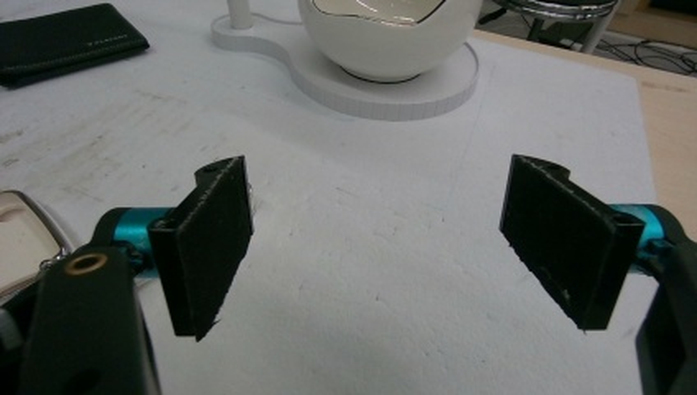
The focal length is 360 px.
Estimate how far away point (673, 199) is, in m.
0.224
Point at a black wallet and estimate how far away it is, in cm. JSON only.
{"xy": [55, 45], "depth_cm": 30.1}
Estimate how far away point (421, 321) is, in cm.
16.4
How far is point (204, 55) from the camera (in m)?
0.326
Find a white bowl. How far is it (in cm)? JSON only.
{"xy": [388, 38], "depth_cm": 22.6}
